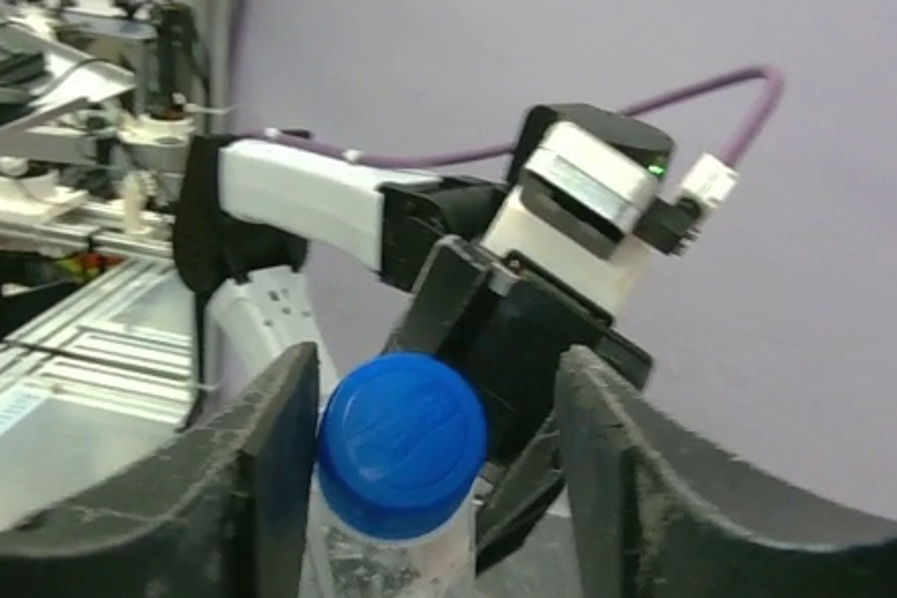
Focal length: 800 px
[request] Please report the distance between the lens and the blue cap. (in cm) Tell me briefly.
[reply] About 13.5 cm from the camera.
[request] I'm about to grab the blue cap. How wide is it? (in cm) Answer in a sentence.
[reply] It's about 2.8 cm across.
